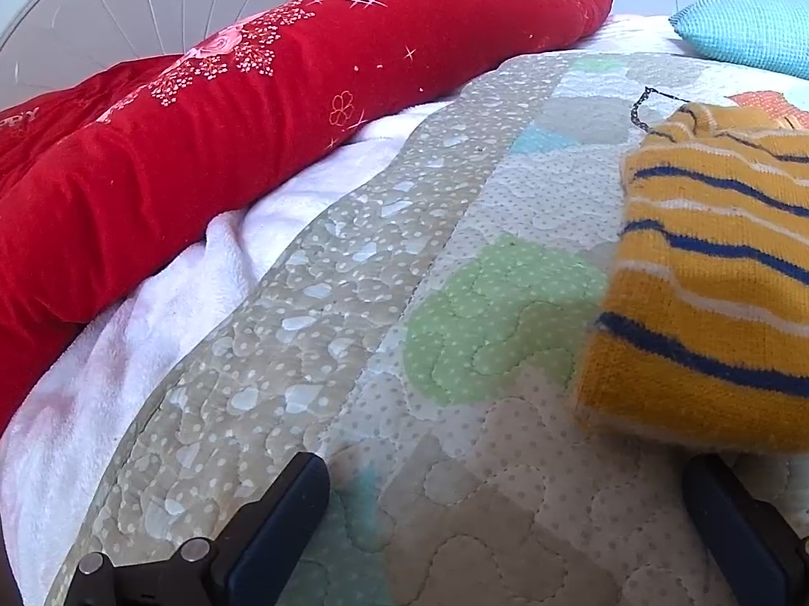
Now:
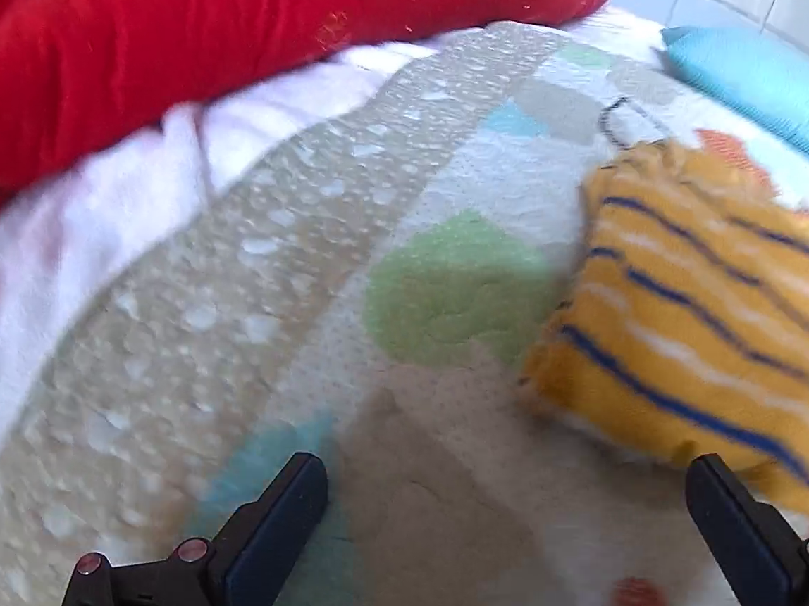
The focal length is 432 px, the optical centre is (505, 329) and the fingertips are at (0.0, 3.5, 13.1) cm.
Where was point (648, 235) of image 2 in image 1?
[687, 196]
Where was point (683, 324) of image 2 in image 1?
[752, 279]
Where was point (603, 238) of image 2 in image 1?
[635, 213]
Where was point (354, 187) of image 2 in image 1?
[385, 245]
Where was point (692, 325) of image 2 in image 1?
[763, 279]
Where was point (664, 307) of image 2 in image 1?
[723, 268]
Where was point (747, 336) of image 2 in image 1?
out of view
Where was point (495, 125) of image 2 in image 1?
[521, 149]
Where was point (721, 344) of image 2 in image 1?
[805, 291]
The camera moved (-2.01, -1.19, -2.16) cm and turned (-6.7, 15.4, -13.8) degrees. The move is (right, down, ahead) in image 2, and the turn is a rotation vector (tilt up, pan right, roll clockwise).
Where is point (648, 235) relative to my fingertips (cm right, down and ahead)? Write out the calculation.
Match in image 1: (687, 196)
Lens distortion: too large to triangulate
Estimated depth ≈ 16.0 cm
Right of the camera ≈ 5.6 cm
Down from the camera ≈ -3.7 cm
Offset = (right, down, depth) - fingertips = (5.6, -3.7, 16.0) - (0.0, 3.5, 13.1) = (5.6, -7.2, 2.9) cm
Is that point where the fingertips would close? no
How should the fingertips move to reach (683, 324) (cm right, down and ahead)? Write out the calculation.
Match in image 1: (752, 279)
Lens distortion: too large to triangulate
Estimated depth ≈ 13.8 cm
Right of the camera ≈ 6.1 cm
Down from the camera ≈ -0.2 cm
Offset = (right, down, depth) - fingertips = (6.1, -0.2, 13.8) - (0.0, 3.5, 13.1) = (6.1, -3.7, 0.7) cm
Is that point where the fingertips would close? no
